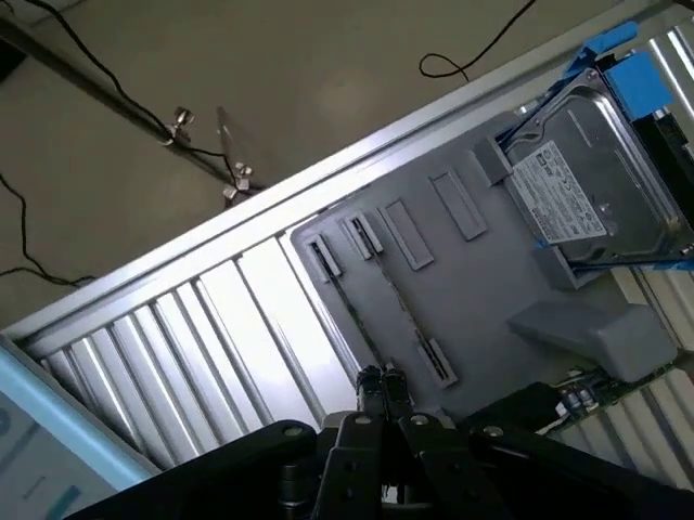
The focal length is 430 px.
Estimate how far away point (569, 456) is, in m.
0.090
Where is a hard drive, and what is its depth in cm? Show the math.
Position in the image: (591, 194)
Edges: (541, 107), (633, 263)
Span in pixels = sqrt((633 - 541)**2 + (263 - 107)**2) = 181 px
Actual span ~ 10.1 cm
Distance from the camera = focal length * actual span / span in pixels = 430 * 10.1 / 181 = 24.0 cm
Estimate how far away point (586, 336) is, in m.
0.208
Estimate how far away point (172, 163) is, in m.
1.260
